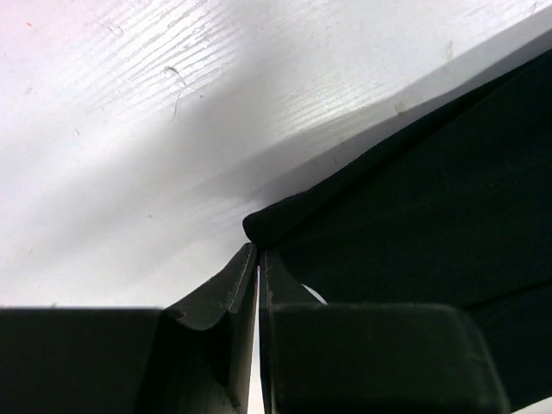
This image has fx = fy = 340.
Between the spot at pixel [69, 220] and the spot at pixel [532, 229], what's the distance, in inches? 9.1 in
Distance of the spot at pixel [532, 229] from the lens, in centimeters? 16.1 cm
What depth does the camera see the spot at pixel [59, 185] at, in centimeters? 16.2 cm
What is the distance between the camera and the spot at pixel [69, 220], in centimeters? 17.2 cm
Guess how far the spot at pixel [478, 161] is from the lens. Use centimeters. 14.6 cm
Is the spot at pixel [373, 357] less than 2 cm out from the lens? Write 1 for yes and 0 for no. 0
